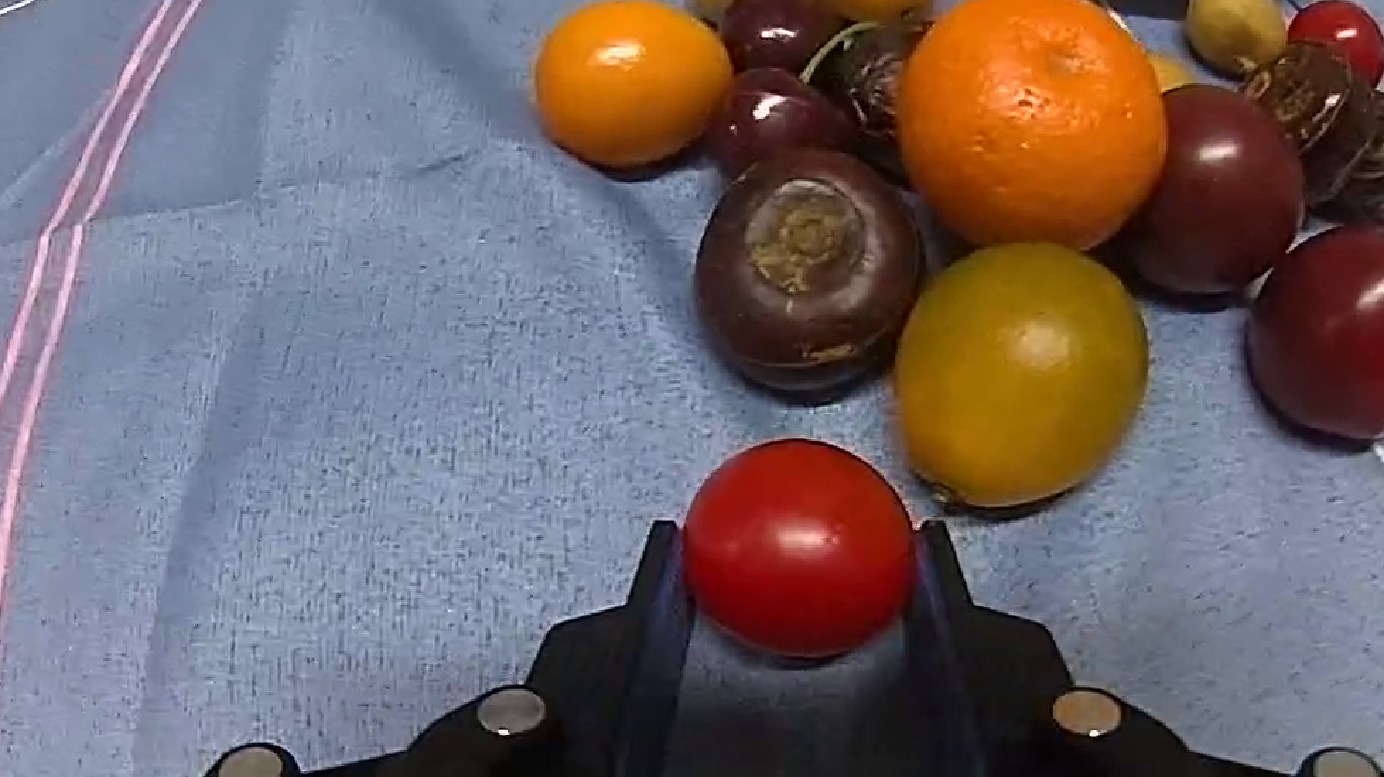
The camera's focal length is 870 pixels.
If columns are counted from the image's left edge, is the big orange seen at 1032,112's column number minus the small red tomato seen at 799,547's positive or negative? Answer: positive
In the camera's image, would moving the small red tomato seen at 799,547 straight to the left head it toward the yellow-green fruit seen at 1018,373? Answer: no
